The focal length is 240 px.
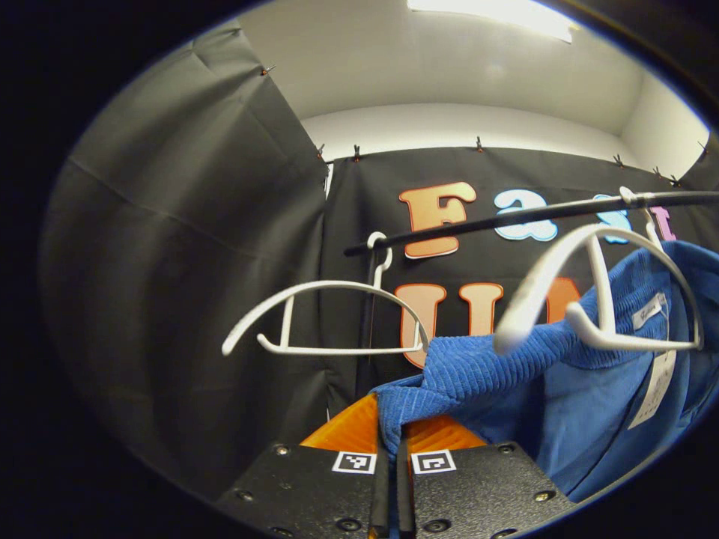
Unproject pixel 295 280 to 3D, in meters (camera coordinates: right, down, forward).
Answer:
(-0.205, 0.038, 0.744)

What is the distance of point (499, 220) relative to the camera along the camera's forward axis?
232mm

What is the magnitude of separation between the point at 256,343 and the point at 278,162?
1.986 ft

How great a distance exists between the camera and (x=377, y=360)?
0.726 meters

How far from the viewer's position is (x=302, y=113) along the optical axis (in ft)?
5.885

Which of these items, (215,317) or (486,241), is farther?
(486,241)

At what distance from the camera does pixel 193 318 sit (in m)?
0.387

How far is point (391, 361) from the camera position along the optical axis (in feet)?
2.331

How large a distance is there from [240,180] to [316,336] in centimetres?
58.6

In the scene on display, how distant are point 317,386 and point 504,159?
119.1 cm

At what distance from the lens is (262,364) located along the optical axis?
54.8 centimetres

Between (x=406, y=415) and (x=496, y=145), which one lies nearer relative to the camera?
(x=406, y=415)

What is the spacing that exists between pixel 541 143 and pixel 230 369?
2.268 metres

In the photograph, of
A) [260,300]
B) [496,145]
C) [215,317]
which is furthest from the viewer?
[496,145]

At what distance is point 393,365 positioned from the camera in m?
0.703

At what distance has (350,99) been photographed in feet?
5.435

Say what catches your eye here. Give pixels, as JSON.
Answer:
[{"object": "empty hanger", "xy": [326, 319]}, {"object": "blue garment", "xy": [591, 389]}]

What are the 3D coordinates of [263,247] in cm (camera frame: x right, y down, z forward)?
(-26.6, -6.8, 61.9)
